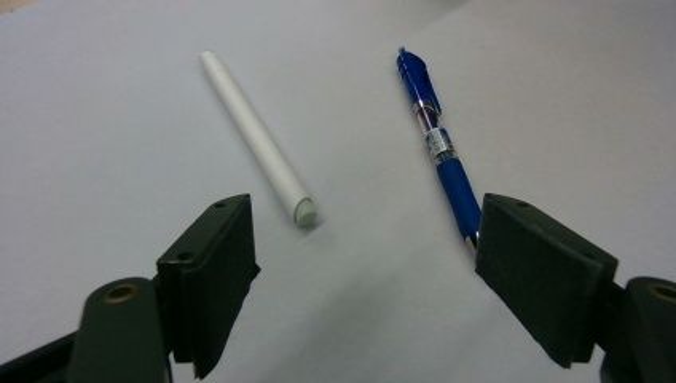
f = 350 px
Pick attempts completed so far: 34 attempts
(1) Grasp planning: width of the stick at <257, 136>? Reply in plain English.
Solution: It's about 1.4 centimetres across.
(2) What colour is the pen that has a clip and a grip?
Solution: The pen is blue.
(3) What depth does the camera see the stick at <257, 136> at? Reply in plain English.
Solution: I'd estimate 19.0 centimetres.
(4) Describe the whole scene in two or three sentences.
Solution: A white stick-like object and a blue pen with a clip lie apart on a plain, pale surface. Two dark gripper fingers reach in from the lower left and lower right, and the right one covers the tip of the pen.
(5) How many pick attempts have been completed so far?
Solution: 34 attempts have been completed so far.
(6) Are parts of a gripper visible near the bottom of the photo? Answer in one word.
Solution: Yes
